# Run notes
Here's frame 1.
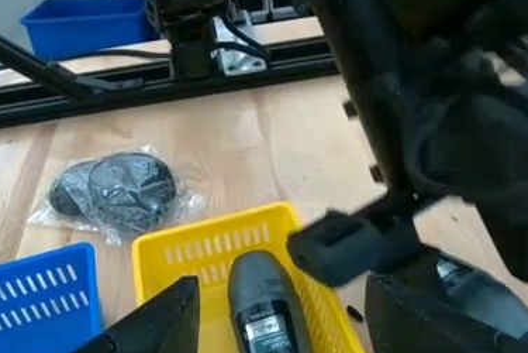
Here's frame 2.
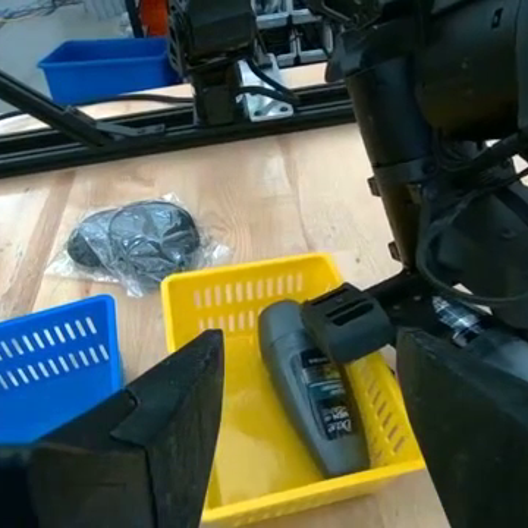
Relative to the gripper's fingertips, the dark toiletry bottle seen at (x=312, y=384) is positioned 0.7 inches to the right, 4.0 inches down and 5.3 inches forward.
